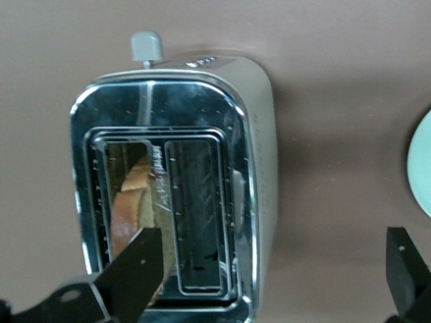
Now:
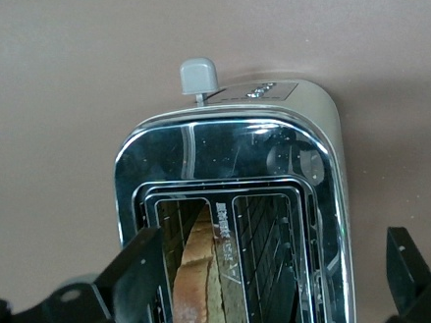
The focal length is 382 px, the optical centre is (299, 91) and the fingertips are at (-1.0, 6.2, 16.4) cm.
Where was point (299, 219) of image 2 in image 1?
[218, 162]
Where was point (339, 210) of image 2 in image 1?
[249, 156]
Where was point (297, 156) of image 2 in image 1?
[217, 111]
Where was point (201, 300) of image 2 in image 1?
[133, 215]
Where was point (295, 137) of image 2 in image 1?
[215, 97]
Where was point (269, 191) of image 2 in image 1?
[195, 139]
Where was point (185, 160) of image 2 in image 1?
[128, 110]
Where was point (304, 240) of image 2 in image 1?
[221, 179]
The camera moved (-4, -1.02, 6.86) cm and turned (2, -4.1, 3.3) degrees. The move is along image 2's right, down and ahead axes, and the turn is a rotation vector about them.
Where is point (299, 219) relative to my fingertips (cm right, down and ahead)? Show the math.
Same point in image 1: (218, 162)
Lens distortion: small
Corrected for the turn = (218, 162) rotated by (-2, 4.1, -3.3) degrees = (250, 179)
Disparity in x = 250 - 299 = -49 px
Pixels from centre = 250 - 299 = -49 px
Depth = (focal length * move right - pixels from centre * move ahead) / disparity = (382 * (-4) - (-49) * 6.86) / (-49) = (-1528 - (-336.14)) / (-49) = -1191.86 / (-49) = 24.3 cm
Right of the camera = (x - centre x) * depth / focal length = (299 - 299) * 24.3 / 382 = 0.0 cm
Down from the camera = (y - centre y) * depth / focal length = (219 - 91) * 24.3 / 382 = 8.1 cm
From the fingertips = (right, down, depth) - fingertips = (0.0, 8.1, 24.3) - (-1.0, 6.2, 16.4) = (1.0, 1.9, 7.9) cm
Between the fingers? no
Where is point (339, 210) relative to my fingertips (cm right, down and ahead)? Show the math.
Same point in image 1: (249, 156)
Lens distortion: small
Corrected for the turn = (249, 156) rotated by (-2, 4.1, -3.3) degrees = (281, 171)
Disparity in x = 281 - 339 = -58 px
Pixels from centre = 281 - 299 = -18 px
Depth = (focal length * move right - pixels from centre * move ahead) / disparity = (382 * (-4) - (-18) * 6.86) / (-58) = (-1528 - (-123.48)) / (-58) = -1404.52 / (-58) = 24.2 cm
Right of the camera = (x - centre x) * depth / focal length = (339 - 299) * 24.2 / 382 = 2.5 cm
Down from the camera = (y - centre y) * depth / focal length = (210 - 91) * 24.2 / 382 = 7.5 cm
From the fingertips = (right, down, depth) - fingertips = (2.5, 7.5, 24.2) - (-1.0, 6.2, 16.4) = (3.5, 1.3, 7.8) cm
Between the fingers? no
